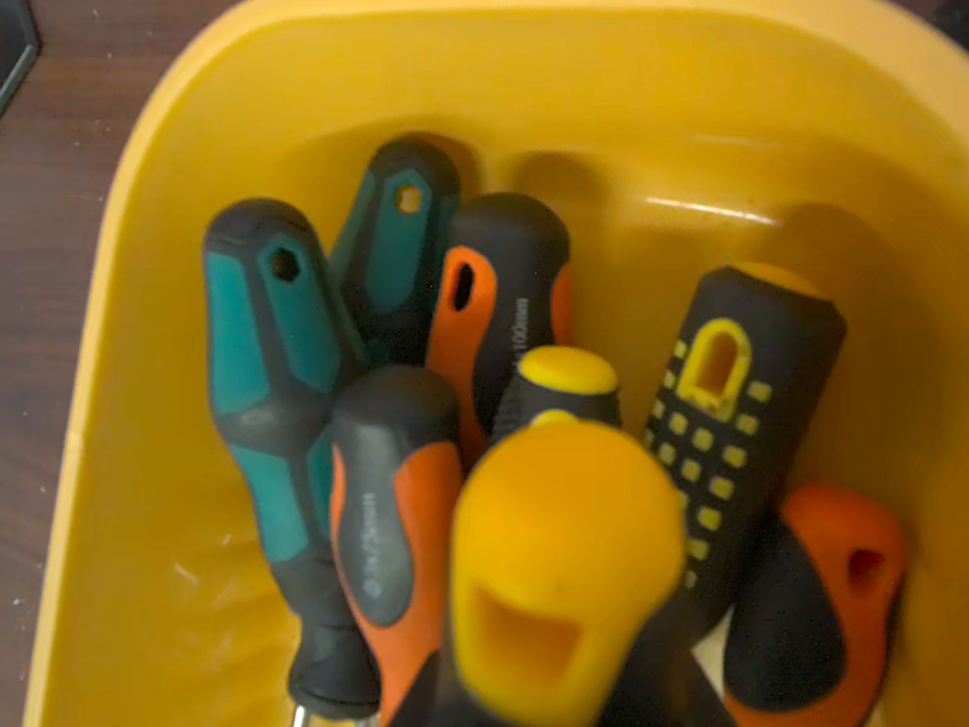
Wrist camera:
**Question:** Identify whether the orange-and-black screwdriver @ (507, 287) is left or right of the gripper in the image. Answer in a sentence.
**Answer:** The side of the gripper that the orange-and-black screwdriver @ (507, 287) is on is the left.

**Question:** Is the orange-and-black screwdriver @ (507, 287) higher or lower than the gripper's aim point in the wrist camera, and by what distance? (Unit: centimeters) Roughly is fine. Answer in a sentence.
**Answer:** Viewed through the wrist-mounted camera, the orange-and-black screwdriver @ (507, 287) is displaced vertically from the gripper's boresight by 4cm up.

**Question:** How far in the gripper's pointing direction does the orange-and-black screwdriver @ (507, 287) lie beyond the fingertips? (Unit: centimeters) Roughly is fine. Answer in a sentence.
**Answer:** Projected onto the approach axis, the distance from the fingertips to the orange-and-black screwdriver @ (507, 287) comes to 6cm.

